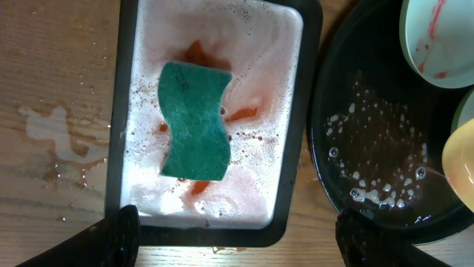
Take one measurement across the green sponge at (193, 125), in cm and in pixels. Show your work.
Actual span ≈ 11.6 cm
Edge pixels: (193, 179), (195, 64)
Span in the image = √((195 - 193)² + (179 - 64)²) = 115 px
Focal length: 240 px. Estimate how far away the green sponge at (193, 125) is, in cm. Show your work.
Depth = focal length · actual span / span in the image = 240 · 11.6 / 115 = 24.2 cm
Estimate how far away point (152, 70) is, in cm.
24.7
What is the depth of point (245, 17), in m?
0.26
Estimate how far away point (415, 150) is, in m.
0.33
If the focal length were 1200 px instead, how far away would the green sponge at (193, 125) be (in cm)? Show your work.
Depth = focal length · actual span / span in the image = 1200 · 11.6 / 115 = 121.0 cm
